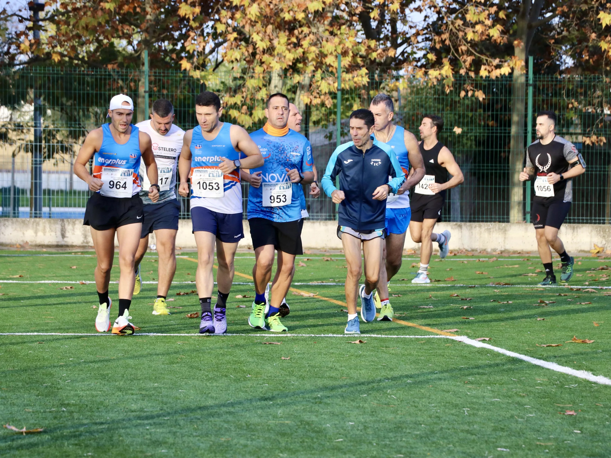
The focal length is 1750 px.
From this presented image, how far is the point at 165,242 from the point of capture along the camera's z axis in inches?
683

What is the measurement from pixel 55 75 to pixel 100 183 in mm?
20250

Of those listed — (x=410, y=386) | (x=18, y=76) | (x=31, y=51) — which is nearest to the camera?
(x=410, y=386)

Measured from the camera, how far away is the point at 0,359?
1180cm

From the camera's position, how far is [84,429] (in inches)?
326

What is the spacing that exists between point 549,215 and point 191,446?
16.2m

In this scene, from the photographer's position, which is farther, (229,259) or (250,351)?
(229,259)

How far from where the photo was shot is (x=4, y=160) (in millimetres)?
33146

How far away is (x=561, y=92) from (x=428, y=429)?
26.9 metres

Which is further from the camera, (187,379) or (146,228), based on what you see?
(146,228)

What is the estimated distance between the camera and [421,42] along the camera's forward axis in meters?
46.8

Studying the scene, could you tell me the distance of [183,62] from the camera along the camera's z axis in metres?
39.3

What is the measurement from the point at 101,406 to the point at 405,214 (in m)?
8.41

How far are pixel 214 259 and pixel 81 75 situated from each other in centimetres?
482

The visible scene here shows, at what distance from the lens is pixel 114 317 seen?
53.3ft

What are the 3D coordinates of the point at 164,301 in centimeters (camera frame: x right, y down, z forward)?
(-139, 71, 1722)

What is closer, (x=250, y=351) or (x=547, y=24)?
(x=250, y=351)

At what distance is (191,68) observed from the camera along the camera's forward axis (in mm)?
38464

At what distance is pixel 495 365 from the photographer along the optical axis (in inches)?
466

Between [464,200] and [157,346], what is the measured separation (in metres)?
22.4

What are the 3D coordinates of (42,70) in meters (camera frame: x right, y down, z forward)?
(-5.10, -3.08, 33.87)

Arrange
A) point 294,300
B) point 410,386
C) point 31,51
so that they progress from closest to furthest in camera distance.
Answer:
point 410,386 → point 294,300 → point 31,51

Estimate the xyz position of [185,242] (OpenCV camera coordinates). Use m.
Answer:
(-2.47, 0.28, 35.84)
